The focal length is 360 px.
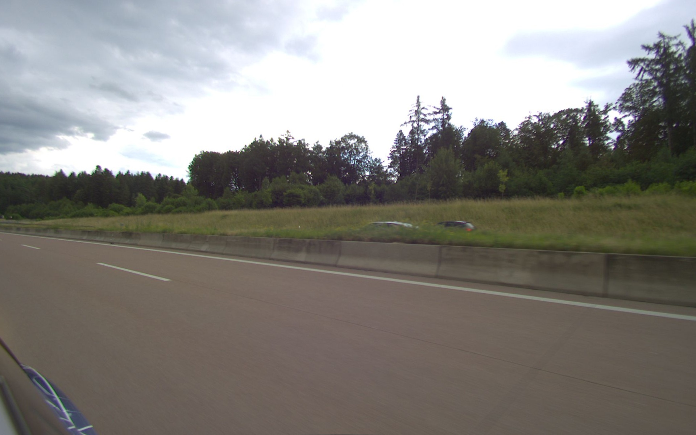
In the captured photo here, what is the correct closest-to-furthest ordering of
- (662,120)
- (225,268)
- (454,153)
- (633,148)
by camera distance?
(225,268) < (454,153) < (662,120) < (633,148)

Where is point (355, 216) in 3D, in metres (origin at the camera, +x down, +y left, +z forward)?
(-0.03, -1.54, 45.28)

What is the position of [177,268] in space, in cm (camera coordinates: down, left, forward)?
(163, 534, 1171)

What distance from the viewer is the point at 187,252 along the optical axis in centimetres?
1808

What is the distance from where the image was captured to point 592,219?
27.7m

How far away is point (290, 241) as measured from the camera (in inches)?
525

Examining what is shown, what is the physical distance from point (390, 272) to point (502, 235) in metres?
3.09

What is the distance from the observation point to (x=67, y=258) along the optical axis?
50.9ft

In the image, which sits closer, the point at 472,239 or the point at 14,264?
the point at 472,239

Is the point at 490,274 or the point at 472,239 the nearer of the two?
the point at 490,274

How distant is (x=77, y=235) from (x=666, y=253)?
4045 centimetres

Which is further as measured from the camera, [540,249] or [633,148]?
[633,148]

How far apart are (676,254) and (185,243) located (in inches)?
746

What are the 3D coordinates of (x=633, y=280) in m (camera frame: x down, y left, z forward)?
(1.15, -5.37, 6.69)

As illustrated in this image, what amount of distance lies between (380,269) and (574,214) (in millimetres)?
26200

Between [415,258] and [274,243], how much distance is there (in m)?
6.18

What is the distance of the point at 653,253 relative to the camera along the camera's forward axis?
258 inches

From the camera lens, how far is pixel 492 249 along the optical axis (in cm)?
844

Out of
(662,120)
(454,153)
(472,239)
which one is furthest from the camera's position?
(662,120)

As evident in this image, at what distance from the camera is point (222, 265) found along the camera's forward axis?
12.2m

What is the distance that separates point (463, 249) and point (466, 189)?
175 ft

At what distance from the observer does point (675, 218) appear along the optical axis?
24.6m

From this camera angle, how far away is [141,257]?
1562 centimetres
